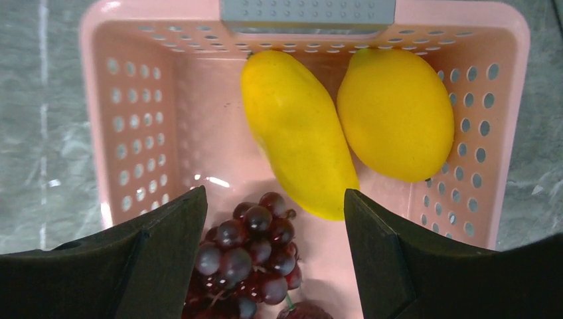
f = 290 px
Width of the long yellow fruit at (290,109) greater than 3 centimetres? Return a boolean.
True
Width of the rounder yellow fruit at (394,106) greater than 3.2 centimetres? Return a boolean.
True
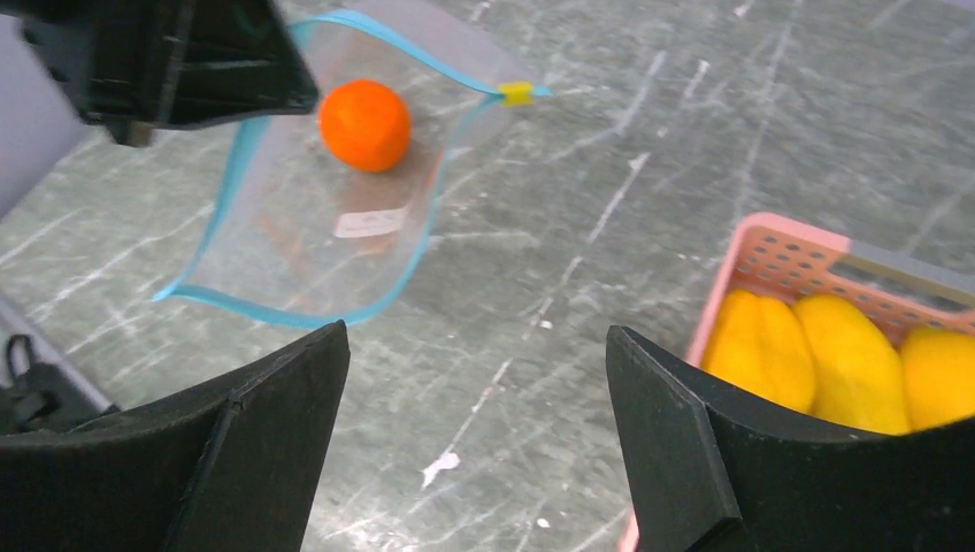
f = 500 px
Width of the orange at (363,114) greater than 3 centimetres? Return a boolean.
True
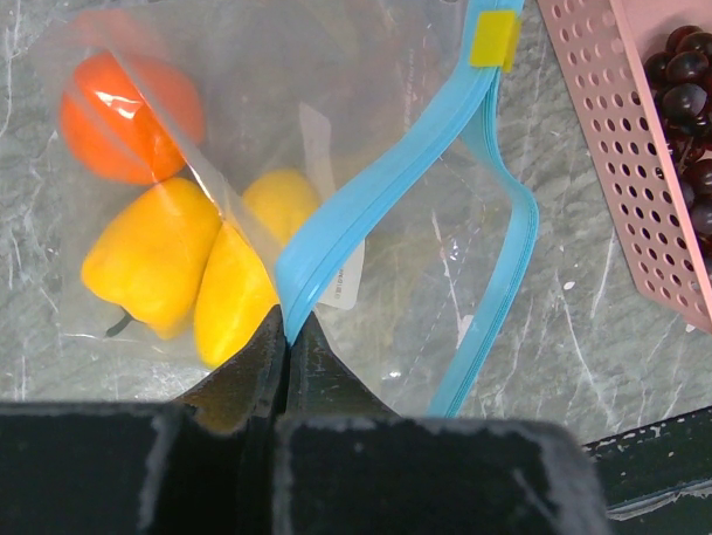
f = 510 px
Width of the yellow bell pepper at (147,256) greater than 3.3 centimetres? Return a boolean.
True
